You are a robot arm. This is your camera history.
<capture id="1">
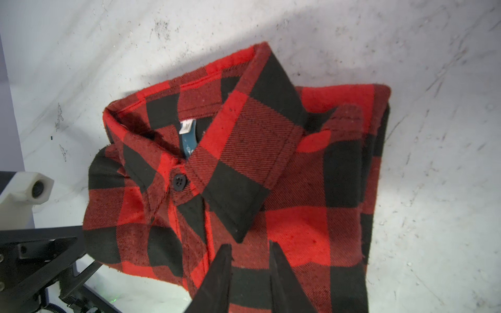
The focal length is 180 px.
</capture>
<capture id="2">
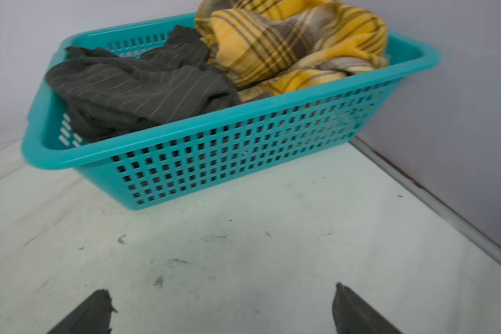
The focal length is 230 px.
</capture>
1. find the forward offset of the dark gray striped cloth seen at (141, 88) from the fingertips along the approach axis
The gripper's remaining advance to be level with the dark gray striped cloth seen at (141, 88) is 0.164 m.
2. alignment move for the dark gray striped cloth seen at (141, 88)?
The alignment correction needed for the dark gray striped cloth seen at (141, 88) in the end effector's frame is 0.069 m to the left and 0.052 m up.
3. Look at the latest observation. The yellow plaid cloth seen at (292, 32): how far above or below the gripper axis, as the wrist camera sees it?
In the eye-in-hand camera, the up/down gap between the gripper's aim and the yellow plaid cloth seen at (292, 32) is 0.098 m up.
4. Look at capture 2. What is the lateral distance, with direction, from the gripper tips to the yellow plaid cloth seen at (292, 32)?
I need to move sideways to line up with the yellow plaid cloth seen at (292, 32), and the move is 0.082 m to the right.
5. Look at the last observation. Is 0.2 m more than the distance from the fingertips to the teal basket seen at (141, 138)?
yes
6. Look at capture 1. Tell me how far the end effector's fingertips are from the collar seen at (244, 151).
The distance from the fingertips to the collar seen at (244, 151) is 0.051 m.
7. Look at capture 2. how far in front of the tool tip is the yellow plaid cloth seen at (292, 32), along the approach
For the fingertips to be even with the yellow plaid cloth seen at (292, 32), the arm must advance 0.221 m.
